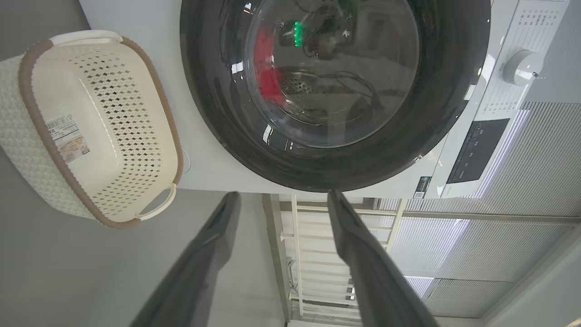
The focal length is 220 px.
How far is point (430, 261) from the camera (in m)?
2.164
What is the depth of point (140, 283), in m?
0.578
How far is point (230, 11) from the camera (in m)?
0.350
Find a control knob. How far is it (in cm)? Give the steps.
Location: (522, 67)
Edges: (517, 85), (528, 50)
Size in the image = sqrt((528 - 517)^2 + (85 - 50)^2) = 37 px
Physical size ≈ 5.7 cm
Depth = focal length * physical size / size in the image = 220 * 5.7 / 37 = 33.9 cm
